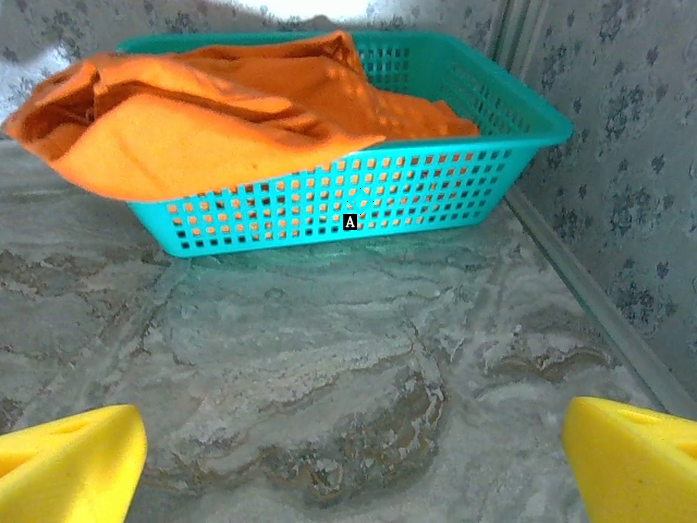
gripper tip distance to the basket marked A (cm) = 24
